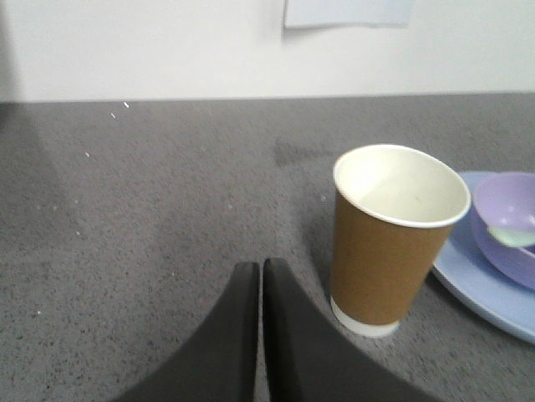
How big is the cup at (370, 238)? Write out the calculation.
Real size ≈ 14.1 cm
Edge pixels: (331, 304), (422, 152)
Apparent size = √((422 - 331)² + (304 - 152)²) = 177 px
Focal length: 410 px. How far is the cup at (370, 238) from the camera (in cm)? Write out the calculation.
Distance from the camera = focal length · real size / apparent size = 410 · 14.1 / 177 = 32.7 cm
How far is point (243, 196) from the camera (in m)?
0.465
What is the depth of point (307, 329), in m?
0.080
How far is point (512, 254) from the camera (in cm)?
33.7
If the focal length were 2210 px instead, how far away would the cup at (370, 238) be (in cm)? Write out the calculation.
Distance from the camera = focal length · real size / apparent size = 2210 · 14.1 / 177 = 176.1 cm
